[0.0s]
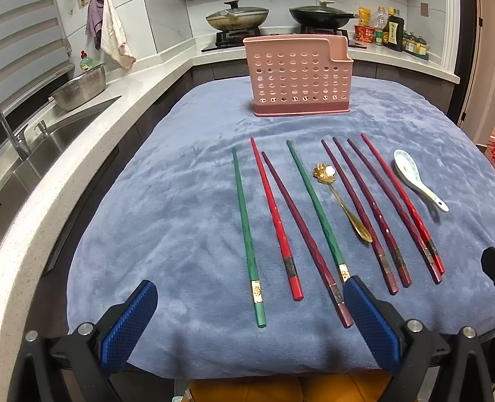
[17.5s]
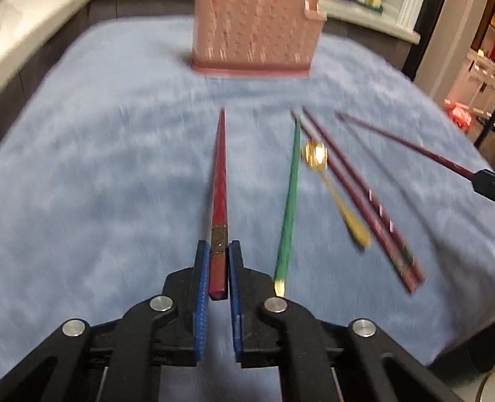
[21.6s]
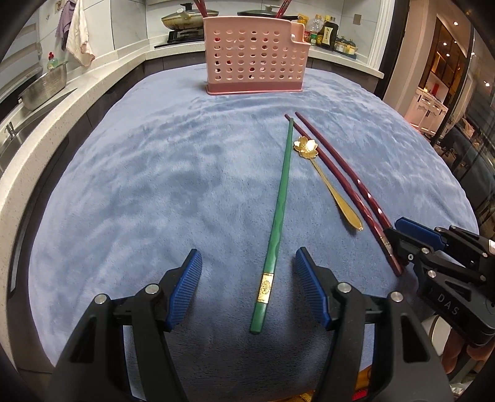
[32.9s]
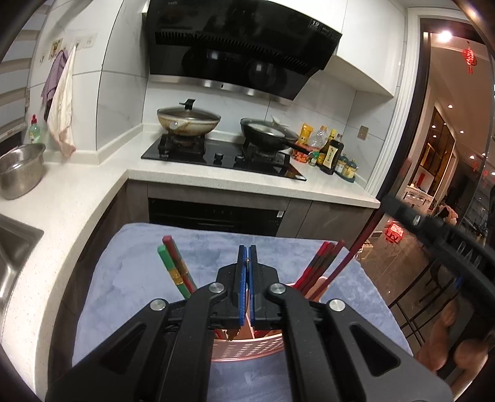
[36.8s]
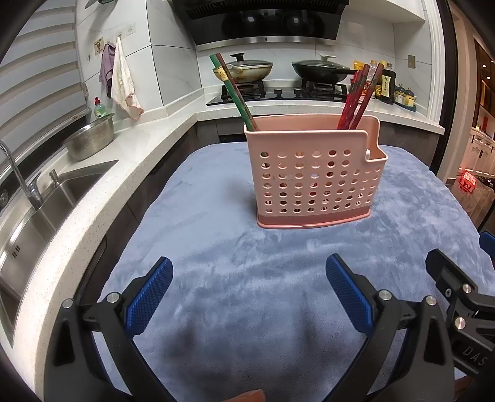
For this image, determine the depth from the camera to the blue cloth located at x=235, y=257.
approx. 9.3 inches
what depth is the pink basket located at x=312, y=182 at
approx. 8.5 inches
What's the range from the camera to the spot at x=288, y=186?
approx. 8.8 inches
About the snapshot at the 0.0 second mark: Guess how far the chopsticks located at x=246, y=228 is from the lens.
approx. 8.9 inches
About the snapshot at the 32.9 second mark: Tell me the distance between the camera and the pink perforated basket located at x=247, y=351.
approx. 7.9 inches
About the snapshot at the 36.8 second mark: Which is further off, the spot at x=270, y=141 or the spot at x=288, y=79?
the spot at x=288, y=79
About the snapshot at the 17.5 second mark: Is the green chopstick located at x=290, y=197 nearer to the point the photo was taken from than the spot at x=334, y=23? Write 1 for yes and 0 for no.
1
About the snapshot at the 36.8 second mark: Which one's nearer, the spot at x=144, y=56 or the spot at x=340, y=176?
the spot at x=340, y=176
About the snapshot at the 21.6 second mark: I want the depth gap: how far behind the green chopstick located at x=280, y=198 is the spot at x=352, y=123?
approx. 3.7 inches
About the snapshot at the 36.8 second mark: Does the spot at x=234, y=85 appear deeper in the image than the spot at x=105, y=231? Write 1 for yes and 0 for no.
0
